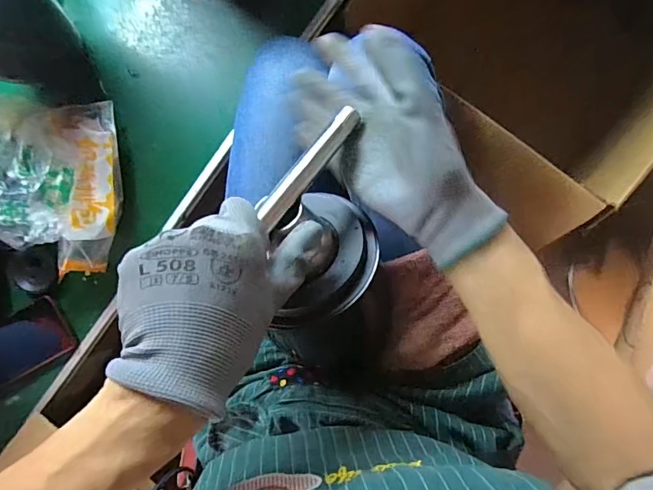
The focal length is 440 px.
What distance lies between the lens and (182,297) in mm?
238

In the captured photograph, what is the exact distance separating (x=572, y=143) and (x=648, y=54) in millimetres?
205

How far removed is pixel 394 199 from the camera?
32.0cm

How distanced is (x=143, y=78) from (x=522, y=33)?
801 mm

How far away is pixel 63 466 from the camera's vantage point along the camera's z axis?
0.710 feet

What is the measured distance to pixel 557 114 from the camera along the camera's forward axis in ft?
3.151

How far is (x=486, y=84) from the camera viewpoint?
1.053 m

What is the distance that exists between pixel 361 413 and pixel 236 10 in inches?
19.24

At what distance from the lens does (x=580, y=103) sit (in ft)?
3.008

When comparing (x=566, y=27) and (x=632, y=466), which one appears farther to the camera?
(x=566, y=27)

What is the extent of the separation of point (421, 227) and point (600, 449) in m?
0.185

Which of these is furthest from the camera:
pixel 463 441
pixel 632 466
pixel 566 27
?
pixel 566 27

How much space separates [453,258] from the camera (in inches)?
12.34

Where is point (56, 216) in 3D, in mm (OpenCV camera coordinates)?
(-285, -29, 485)

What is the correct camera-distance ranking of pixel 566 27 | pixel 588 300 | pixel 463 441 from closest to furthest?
1. pixel 463 441
2. pixel 566 27
3. pixel 588 300

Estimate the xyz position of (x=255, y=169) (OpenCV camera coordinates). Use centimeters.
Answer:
(-6.9, -7.3, 44.3)

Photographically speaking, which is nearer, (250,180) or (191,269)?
(191,269)

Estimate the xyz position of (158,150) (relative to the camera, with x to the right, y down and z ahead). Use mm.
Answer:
(-213, -120, 581)

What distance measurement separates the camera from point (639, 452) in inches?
10.43

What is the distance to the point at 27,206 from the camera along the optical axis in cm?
46.2

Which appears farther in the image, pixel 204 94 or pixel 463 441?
pixel 204 94

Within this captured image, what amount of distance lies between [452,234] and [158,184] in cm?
41.5

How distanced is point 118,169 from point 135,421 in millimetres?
394
